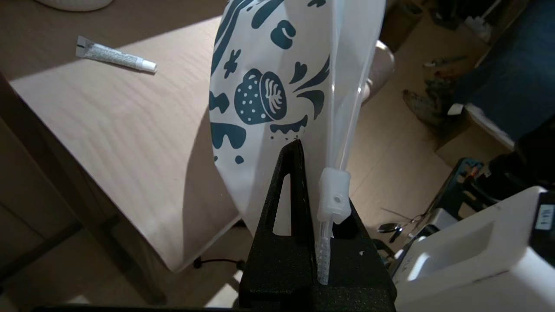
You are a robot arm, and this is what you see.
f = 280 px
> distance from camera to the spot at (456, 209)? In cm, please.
Roughly 57.5 cm.
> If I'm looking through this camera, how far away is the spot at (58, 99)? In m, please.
Roughly 0.245 m.
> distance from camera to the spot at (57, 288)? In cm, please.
Roughly 77.3 cm.
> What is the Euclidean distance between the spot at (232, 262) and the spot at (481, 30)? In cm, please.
Roughly 309.0 cm.
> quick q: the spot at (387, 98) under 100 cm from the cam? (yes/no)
No.
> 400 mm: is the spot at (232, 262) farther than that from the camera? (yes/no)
Yes.
